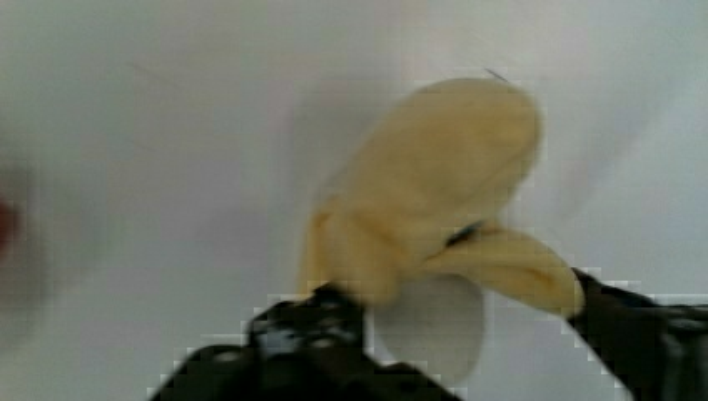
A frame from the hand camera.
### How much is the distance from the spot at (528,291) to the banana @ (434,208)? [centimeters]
~3.9 centimeters

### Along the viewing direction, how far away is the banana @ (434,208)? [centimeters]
I'd say 15.3 centimeters.

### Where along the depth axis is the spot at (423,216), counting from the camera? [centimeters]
Approximately 15.3 centimeters.

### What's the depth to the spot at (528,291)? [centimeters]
15.8 centimeters.

